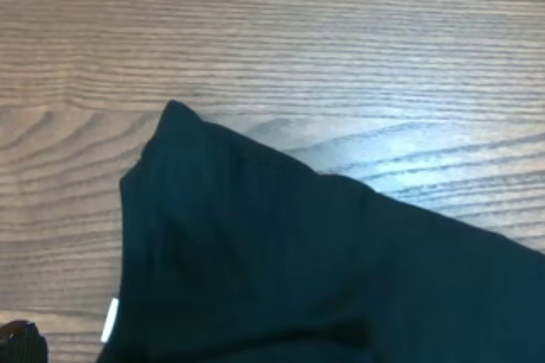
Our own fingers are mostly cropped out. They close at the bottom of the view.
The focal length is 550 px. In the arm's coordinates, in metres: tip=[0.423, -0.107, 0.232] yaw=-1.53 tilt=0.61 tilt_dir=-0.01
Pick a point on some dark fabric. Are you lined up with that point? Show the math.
Dark fabric: pixel (279, 259)
Going straight down, the gripper lands at: (291, 279)
Error right in the picture ~ -0.008 m
Error up in the picture ~ 0.011 m
Picture right, in the arm's axes = (cos(yaw), sin(yaw)) = (cos(-1.53), sin(-1.53)) = (0.041, -0.999)
Picture up, in the arm's axes = (-sin(yaw), cos(yaw)) = (0.999, 0.041)
Move = error right * picture right + error up * picture up = -0.008 * (0.041, -0.999) + 0.011 * (0.999, 0.041) = (0.011, 0.008) m
New position = tip + move = (0.423, -0.107) + (0.011, 0.008) = (0.434, -0.099) m
Length of the move = sqrt(0.011**2 + 0.008**2) = 0.014 m
Lined up (within 0.02 m)? 0.014 < 0.02, so yes
